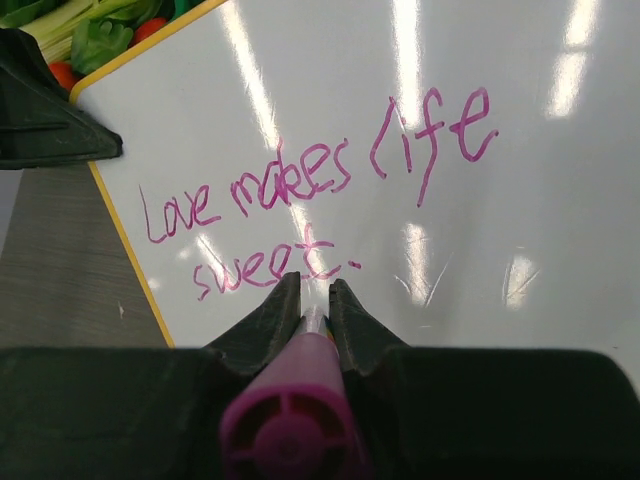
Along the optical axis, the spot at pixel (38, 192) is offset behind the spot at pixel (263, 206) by thirty-five centimetres.
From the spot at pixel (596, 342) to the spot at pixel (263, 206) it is twenty centimetres.
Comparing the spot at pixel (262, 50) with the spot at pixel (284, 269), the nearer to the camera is the spot at pixel (262, 50).
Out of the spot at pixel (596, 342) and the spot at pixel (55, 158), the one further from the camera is the spot at pixel (55, 158).
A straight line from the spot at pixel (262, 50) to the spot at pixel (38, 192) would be fifty-six centimetres long.
